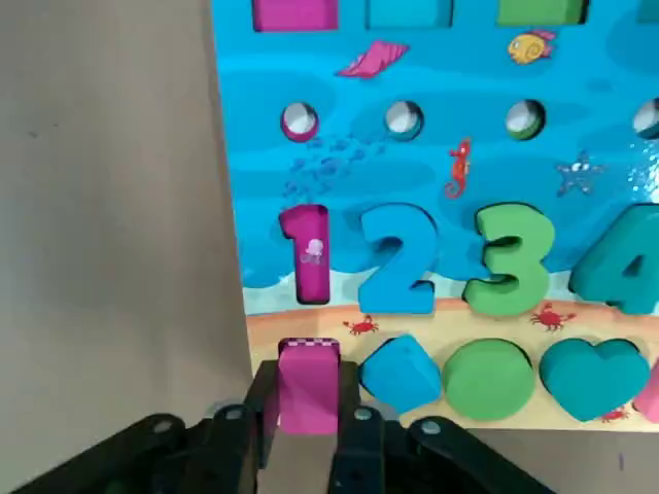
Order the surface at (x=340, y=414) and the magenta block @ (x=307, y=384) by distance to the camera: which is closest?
the surface at (x=340, y=414)

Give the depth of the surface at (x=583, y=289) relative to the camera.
5.4 inches

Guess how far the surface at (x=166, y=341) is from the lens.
6.4 inches

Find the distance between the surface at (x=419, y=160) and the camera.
5.1 inches

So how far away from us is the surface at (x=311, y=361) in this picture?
5.7 inches

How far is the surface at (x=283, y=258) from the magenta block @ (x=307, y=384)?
1.9 inches

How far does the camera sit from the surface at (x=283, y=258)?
5.6 inches

